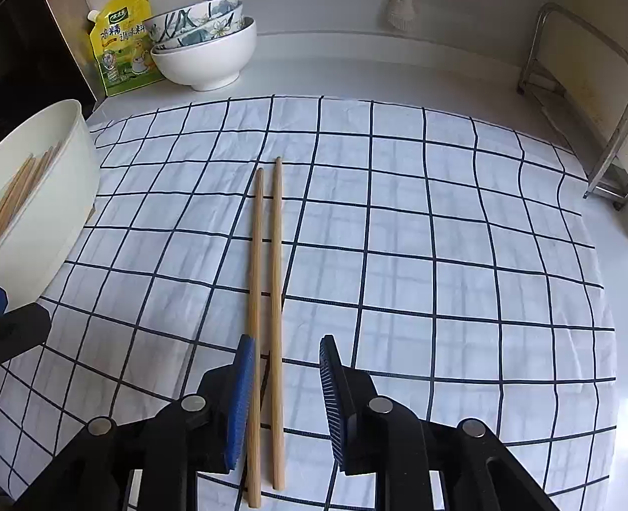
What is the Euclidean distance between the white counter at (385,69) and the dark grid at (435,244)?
Around 0.287 m.
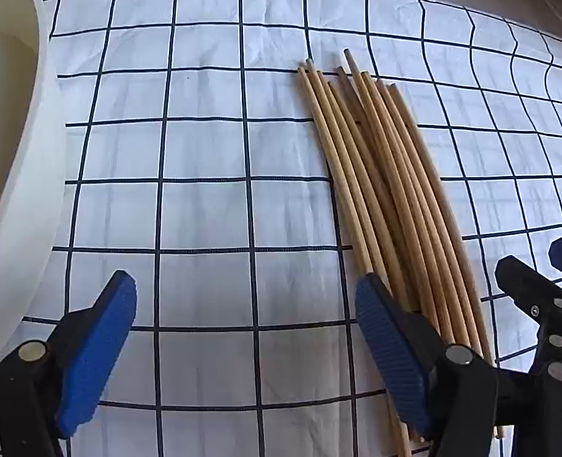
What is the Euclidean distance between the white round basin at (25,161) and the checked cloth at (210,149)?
Around 0.112 m.
